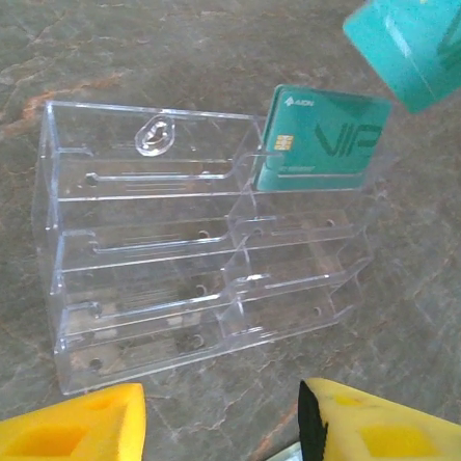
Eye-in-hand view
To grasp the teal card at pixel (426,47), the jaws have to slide right.
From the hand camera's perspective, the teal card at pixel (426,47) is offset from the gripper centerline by 75 millimeters up.
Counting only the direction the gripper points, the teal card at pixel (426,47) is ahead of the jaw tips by 110 millimeters.
